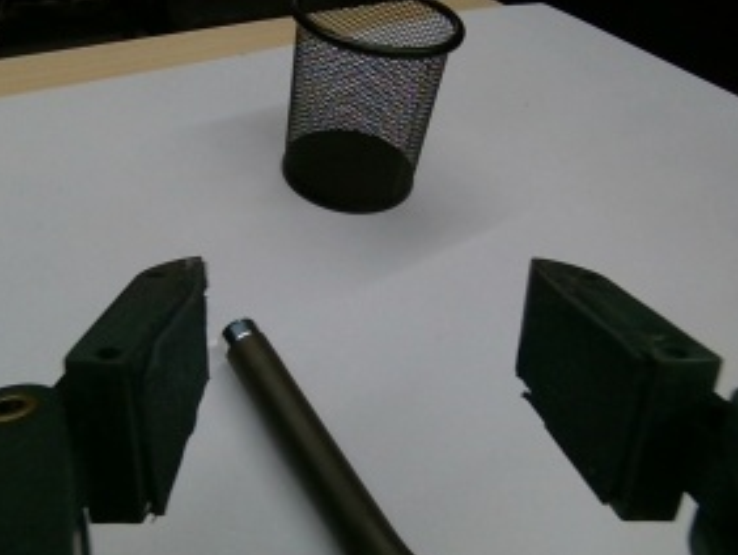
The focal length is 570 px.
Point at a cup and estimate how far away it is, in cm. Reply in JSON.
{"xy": [388, 30], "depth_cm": 32.4}
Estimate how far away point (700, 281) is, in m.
0.330
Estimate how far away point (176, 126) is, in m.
0.369
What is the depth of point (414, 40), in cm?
32.0
